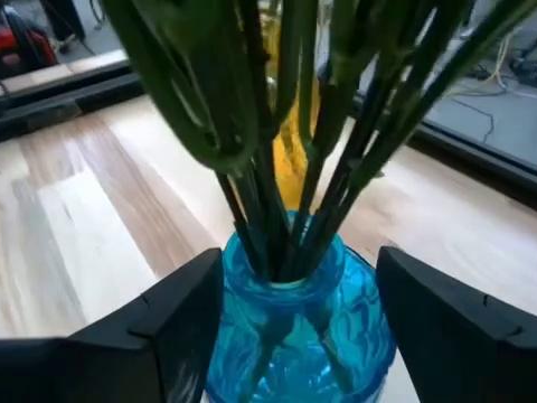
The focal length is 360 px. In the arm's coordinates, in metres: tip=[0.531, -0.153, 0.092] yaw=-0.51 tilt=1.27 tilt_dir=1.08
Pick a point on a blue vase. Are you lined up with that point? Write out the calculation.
Blue vase: pixel (303, 350)
Spot straight below the gripper: (302, 264)
Gap right in the image ~ -0.002 m
Gap up in the image ~ -0.022 m
Image right, in the arm's axes = (cos(yaw), sin(yaw)) = (cos(-0.51), sin(-0.51)) = (0.873, -0.488)
Image up, in the arm's axes = (-sin(yaw), cos(yaw)) = (0.488, 0.873)
Move = gap right * image right + gap up * image up = -0.002 * (0.873, -0.488) + (-0.022) * (0.488, 0.873) = (-0.012, -0.018) m
Target = tip + move = (0.531, -0.153) + (-0.012, -0.018) = (0.519, -0.171) m
Length of the move = sqrt((-0.012)**2 + (-0.018)**2) = 0.022 m
Lined up (within 0.02 m)? 0.022 >= 0.02, so no
